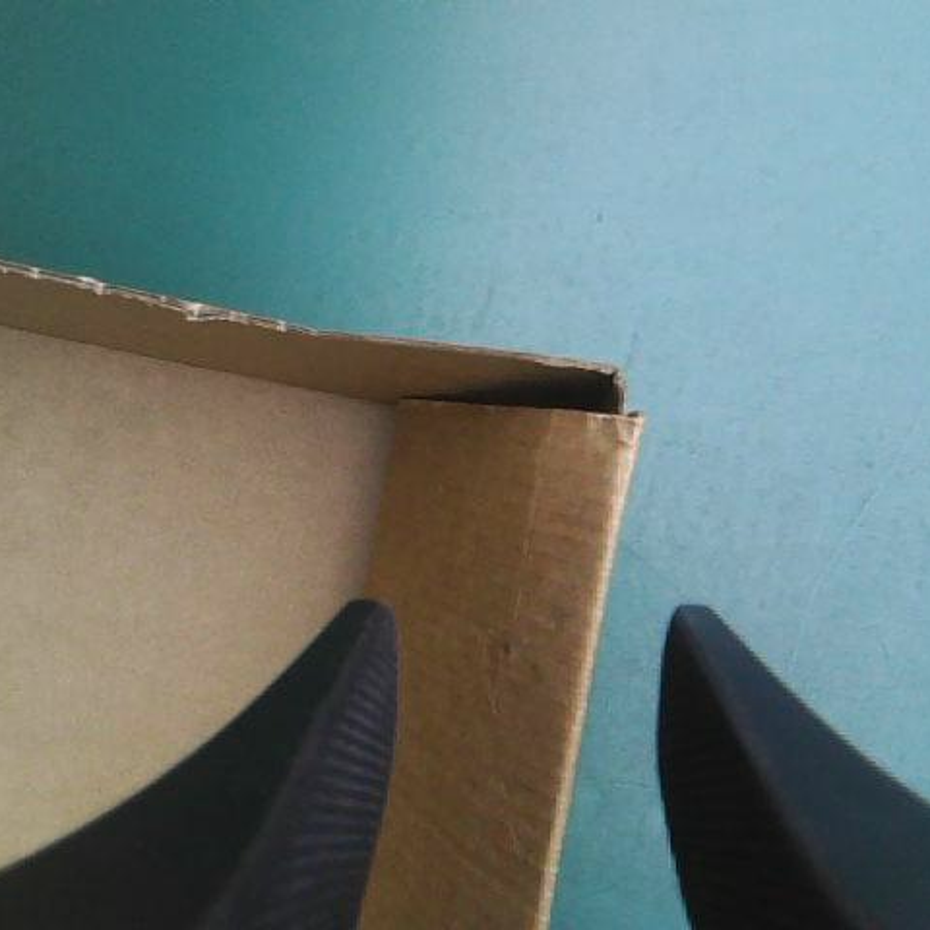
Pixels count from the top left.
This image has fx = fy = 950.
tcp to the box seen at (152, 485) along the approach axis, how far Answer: 146 millimetres
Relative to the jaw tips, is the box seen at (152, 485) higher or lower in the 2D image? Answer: higher
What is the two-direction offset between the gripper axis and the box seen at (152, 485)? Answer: left: 106 millimetres, down: 41 millimetres
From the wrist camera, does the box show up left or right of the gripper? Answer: left
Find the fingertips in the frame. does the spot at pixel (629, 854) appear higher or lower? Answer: lower
